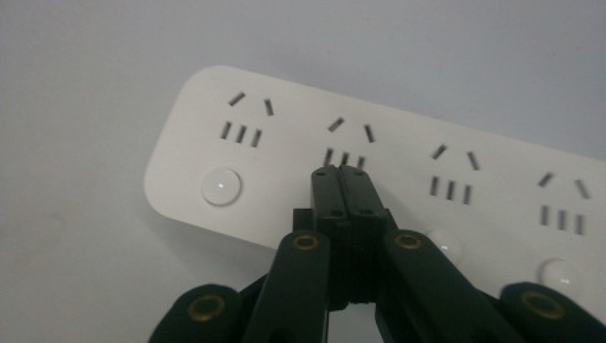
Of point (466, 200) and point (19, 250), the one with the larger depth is point (19, 250).
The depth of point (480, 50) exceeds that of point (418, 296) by 12 centimetres.
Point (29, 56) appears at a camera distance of 17 centimetres.
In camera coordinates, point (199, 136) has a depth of 12 centimetres.
